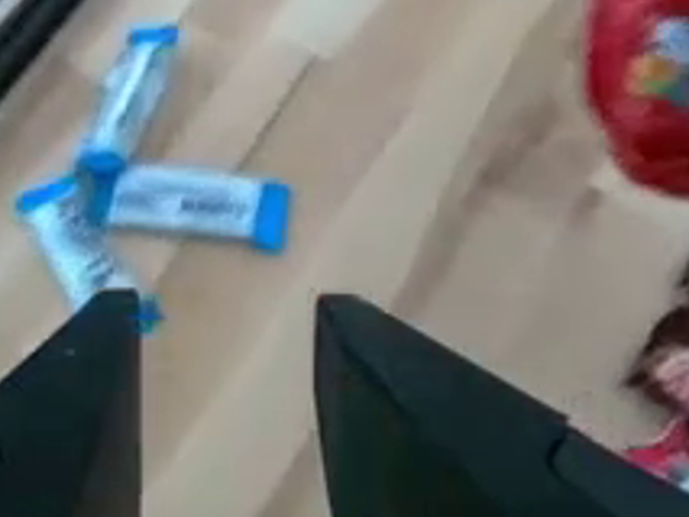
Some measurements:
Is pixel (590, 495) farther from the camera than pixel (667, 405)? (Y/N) N.
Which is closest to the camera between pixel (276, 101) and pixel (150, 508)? Pixel (150, 508).
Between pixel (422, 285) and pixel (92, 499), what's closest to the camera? Pixel (92, 499).
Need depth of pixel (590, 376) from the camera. ~47.8 cm.
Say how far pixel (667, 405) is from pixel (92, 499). ~42.5 cm.
